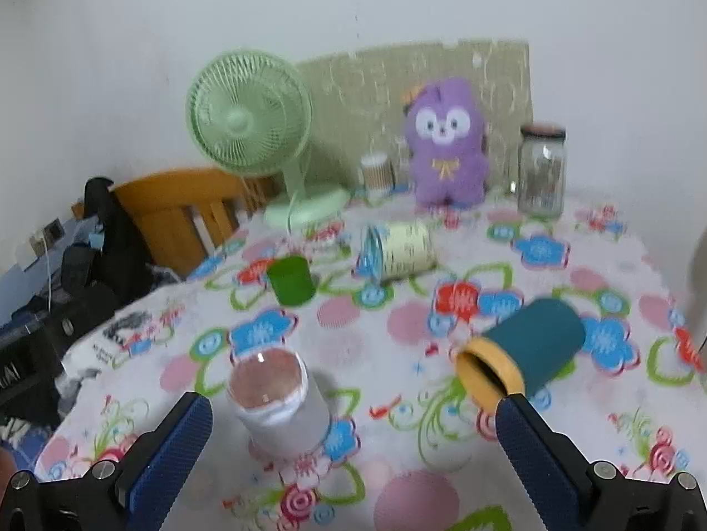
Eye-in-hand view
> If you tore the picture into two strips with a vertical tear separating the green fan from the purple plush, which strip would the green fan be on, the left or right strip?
left
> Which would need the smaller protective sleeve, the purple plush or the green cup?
the green cup
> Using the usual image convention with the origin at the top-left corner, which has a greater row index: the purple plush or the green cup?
the green cup
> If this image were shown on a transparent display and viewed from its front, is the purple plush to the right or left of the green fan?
right
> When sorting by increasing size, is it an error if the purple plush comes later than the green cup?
no
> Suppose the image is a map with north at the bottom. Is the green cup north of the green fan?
yes
